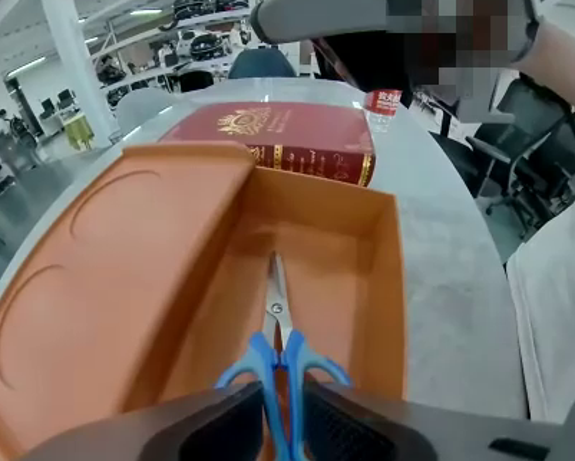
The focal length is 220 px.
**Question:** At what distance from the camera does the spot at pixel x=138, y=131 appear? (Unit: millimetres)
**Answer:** 463

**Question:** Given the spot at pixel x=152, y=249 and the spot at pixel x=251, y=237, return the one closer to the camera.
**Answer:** spot at pixel x=152, y=249

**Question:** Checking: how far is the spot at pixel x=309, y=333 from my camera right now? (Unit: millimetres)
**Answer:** 139

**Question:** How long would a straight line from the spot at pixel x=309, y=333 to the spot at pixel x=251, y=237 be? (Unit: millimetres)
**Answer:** 101

